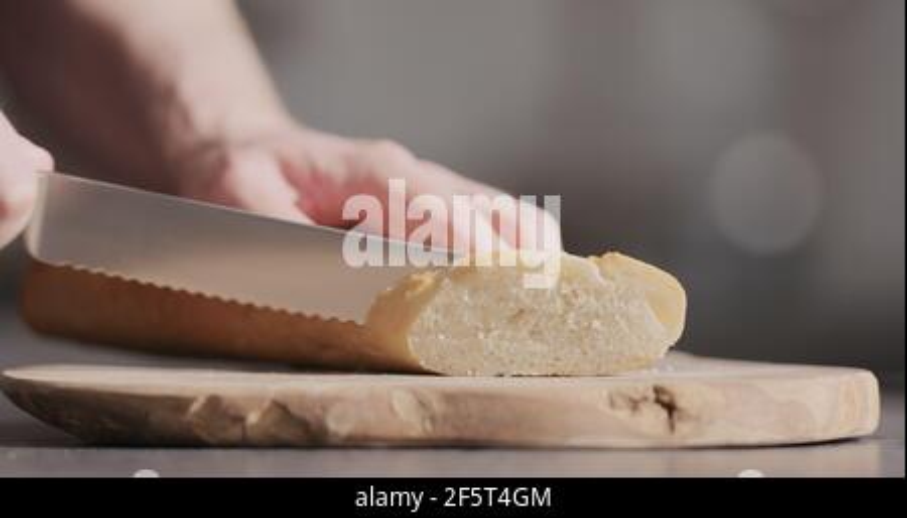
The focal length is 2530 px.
**Could you estimate how far the baguette located at (398, 321) is from the camera?**
around 82.3 centimetres

**170 centimetres: is the serrated bread knife located at (208, 250) farther than that from the camera? (yes/no)**
no

**Figure out whether the spot at pixel (113, 198) or the spot at pixel (871, 357) is nearer the camera.**
the spot at pixel (113, 198)

**Estimate the distance from the camera to the spot at pixel (418, 394).**
around 76.2 centimetres

**What's the camera's distance to the spot at pixel (718, 404)?**
around 77.0 centimetres

